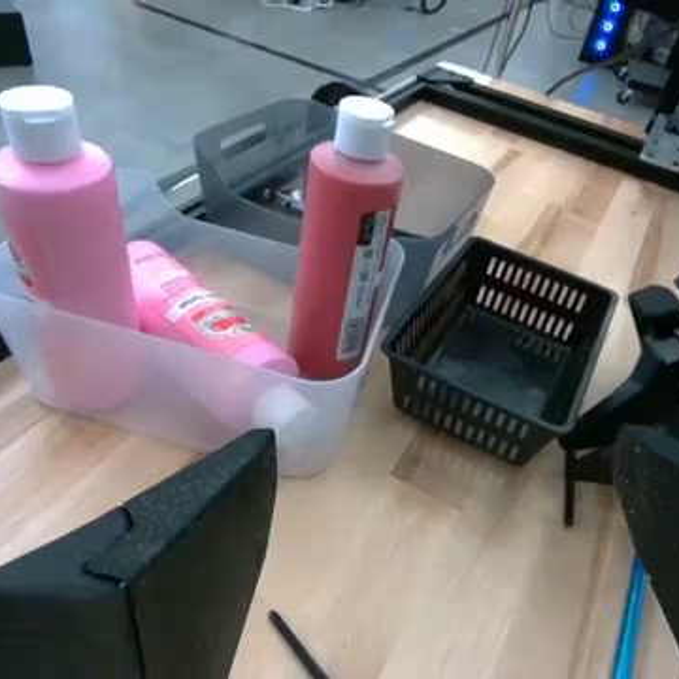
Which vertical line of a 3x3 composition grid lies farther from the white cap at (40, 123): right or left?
right
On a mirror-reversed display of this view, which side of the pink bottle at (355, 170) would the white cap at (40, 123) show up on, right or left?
right
